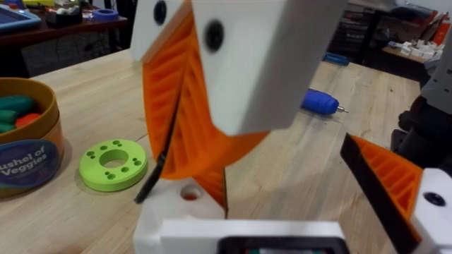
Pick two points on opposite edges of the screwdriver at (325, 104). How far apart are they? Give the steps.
Real size ≈ 4.4 cm
Endpoints: (322, 114), (329, 94)
Size in pixels = √((329 - 322)² + (114 - 94)²) = 21 px
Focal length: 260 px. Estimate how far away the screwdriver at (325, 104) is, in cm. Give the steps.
Distance = focal length × real size / size in pixels = 260 × 4.4 / 21 = 54.5 cm
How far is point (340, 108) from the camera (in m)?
0.573
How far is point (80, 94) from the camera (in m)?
0.501
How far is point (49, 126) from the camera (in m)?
0.296
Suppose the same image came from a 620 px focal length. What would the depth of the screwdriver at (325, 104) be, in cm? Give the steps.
Distance = focal length × real size / size in pixels = 620 × 4.4 / 21 = 129.9 cm
